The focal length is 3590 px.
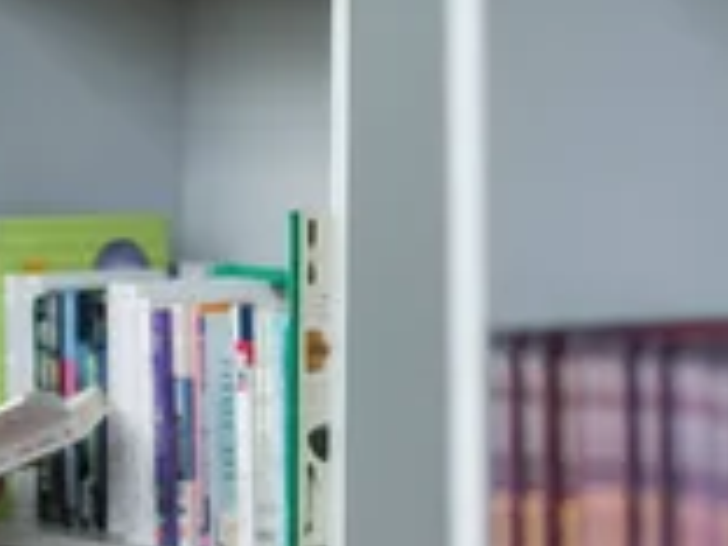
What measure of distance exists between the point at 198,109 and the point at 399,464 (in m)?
0.67

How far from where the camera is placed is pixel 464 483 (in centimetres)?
178

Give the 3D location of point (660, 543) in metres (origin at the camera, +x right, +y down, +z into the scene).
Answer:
(0.14, 0.13, 1.73)

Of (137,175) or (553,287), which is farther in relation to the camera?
(137,175)

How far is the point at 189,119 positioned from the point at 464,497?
5.42ft

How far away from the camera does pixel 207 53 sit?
11.1 ft

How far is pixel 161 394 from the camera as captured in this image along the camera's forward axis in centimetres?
293

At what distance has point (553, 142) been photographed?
1800mm

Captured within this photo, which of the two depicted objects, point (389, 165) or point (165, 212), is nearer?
point (389, 165)

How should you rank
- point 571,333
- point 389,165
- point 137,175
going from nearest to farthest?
point 571,333, point 389,165, point 137,175

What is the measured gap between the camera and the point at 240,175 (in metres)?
3.34

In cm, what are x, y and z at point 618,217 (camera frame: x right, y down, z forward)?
(13, -3, 185)

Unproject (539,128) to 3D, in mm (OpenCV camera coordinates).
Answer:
(86, -72, 1789)

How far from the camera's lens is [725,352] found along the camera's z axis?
1.70 m

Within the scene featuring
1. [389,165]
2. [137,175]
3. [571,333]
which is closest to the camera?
[571,333]

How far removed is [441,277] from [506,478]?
3.47ft

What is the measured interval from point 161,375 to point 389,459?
228mm

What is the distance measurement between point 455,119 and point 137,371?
4.04 feet

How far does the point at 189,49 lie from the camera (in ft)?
11.1

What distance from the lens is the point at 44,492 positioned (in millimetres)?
3068

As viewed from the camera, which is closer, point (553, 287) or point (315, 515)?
point (553, 287)

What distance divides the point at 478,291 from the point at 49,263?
1430 millimetres

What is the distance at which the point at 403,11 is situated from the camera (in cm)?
275
